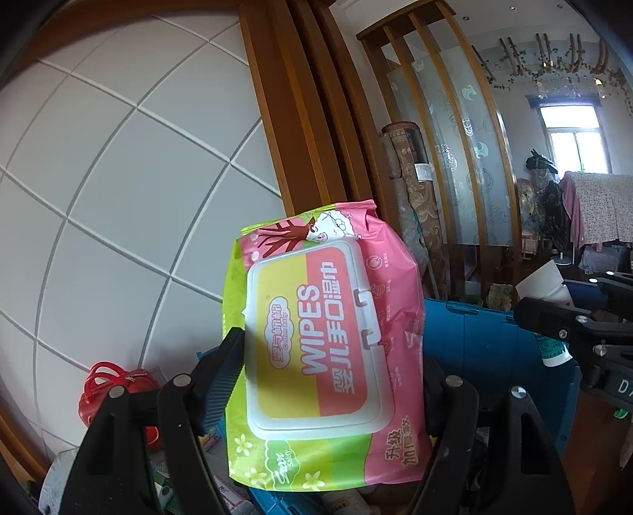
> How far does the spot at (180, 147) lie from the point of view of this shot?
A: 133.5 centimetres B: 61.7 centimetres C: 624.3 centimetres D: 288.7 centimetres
B
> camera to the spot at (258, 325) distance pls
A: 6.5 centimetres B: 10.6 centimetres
B
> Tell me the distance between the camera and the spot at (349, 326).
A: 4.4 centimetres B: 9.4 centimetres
B
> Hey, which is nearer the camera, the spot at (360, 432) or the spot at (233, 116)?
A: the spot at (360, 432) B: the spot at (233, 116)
A
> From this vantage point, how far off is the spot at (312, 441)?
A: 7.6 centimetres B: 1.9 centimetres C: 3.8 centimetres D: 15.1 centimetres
A
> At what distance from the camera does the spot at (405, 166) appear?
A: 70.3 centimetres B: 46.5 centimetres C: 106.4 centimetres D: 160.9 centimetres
C
